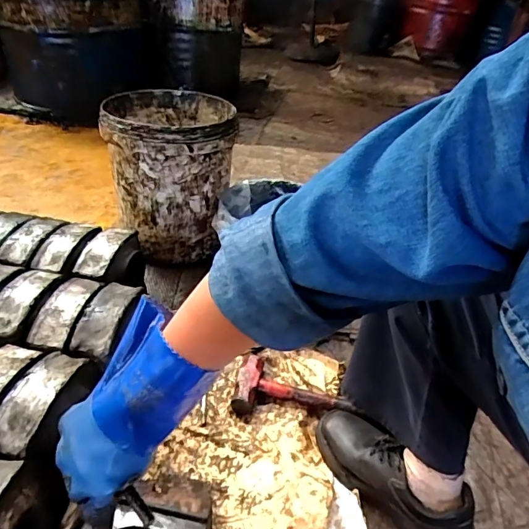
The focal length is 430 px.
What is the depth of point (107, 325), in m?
0.704
